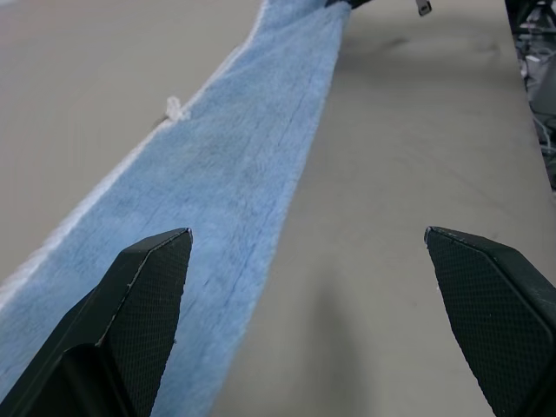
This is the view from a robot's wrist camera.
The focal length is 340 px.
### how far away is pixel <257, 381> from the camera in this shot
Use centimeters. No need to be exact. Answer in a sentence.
From the viewpoint of this photo, pixel <257, 381> is 12 centimeters away.

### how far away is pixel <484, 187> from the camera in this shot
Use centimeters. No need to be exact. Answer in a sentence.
Seen from the camera, pixel <484, 187> lies at a depth of 19 centimeters.

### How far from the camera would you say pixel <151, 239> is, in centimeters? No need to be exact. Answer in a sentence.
From the lens, pixel <151, 239> is about 9 centimeters away.

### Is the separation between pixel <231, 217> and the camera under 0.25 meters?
yep

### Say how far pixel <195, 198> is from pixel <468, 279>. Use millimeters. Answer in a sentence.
Pixel <468, 279> lies at a distance from pixel <195, 198> of about 139 millimeters.

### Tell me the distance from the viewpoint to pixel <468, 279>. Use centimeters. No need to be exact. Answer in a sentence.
Pixel <468, 279> is at a depth of 8 centimeters.

